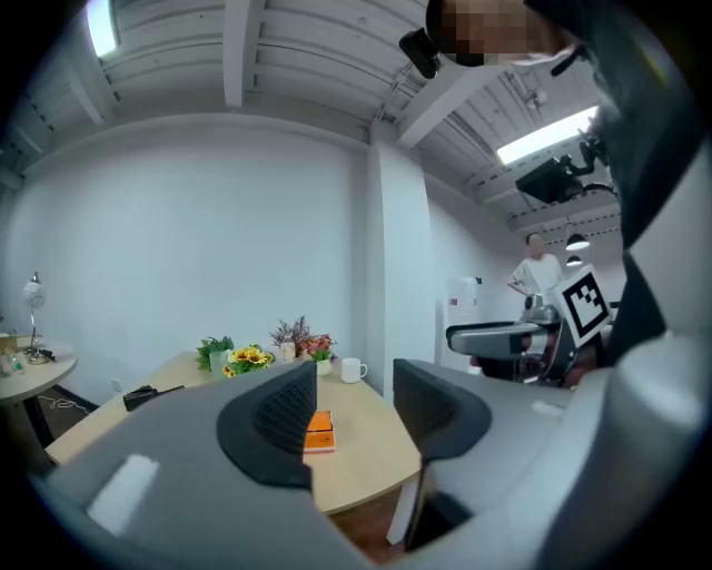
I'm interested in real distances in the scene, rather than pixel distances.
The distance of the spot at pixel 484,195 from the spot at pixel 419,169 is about 1.92 m.
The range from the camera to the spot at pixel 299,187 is 1.31 m.
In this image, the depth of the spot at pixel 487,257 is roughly 2.50 m.
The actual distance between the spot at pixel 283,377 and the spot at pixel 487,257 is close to 3.40 m.
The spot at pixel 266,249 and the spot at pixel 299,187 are 0.63 m apart.
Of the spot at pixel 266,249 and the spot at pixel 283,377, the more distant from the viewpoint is the spot at pixel 266,249.
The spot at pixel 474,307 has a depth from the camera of 1.41 m.
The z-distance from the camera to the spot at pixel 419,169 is 1.62 m.
